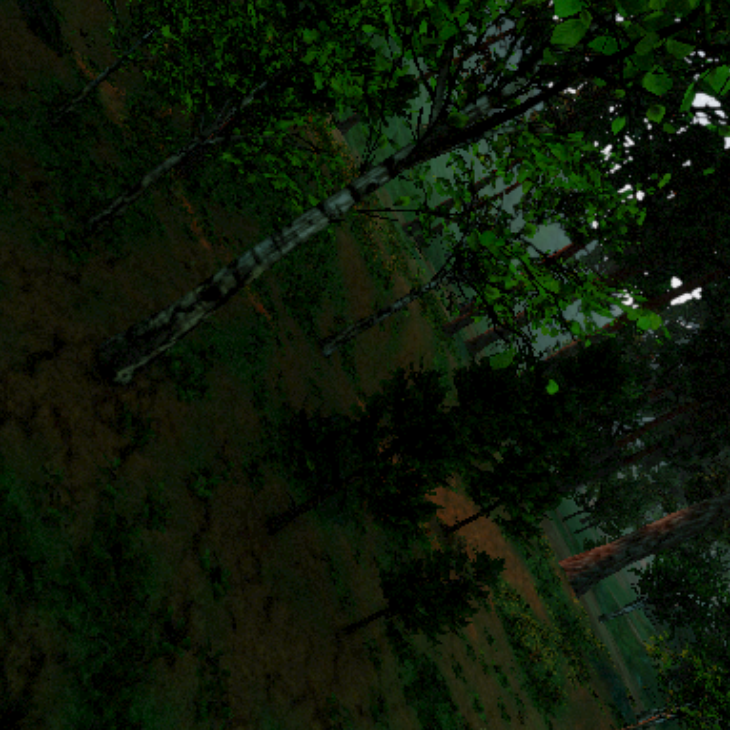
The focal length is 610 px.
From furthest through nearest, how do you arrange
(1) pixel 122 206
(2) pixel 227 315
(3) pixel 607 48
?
(2) pixel 227 315 → (1) pixel 122 206 → (3) pixel 607 48

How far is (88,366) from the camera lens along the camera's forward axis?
989cm

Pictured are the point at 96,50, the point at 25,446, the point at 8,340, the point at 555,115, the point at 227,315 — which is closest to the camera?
the point at 25,446

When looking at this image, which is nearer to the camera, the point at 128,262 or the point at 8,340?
the point at 8,340

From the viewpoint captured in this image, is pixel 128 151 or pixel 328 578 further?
pixel 128 151

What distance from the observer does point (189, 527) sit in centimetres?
1077

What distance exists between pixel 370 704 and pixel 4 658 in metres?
8.66

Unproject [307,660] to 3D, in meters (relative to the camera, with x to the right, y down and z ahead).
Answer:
(-1.18, 5.56, 12.07)

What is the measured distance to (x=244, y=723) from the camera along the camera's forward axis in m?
9.72

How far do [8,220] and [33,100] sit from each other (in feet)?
16.6

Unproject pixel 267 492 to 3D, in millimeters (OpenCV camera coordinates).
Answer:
(-2318, 2880, 14152)

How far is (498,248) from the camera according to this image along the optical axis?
994 cm

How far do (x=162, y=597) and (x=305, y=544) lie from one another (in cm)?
539

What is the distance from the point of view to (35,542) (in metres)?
7.55

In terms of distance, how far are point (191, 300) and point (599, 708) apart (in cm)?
2671

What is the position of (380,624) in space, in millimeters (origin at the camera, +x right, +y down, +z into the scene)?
(247, 6296, 15785)

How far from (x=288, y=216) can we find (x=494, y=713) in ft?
58.7

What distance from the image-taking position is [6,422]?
7.72 metres

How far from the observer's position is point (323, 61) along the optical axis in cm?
893

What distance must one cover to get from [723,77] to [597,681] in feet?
102

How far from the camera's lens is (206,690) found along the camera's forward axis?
931 cm

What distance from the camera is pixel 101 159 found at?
14509 millimetres
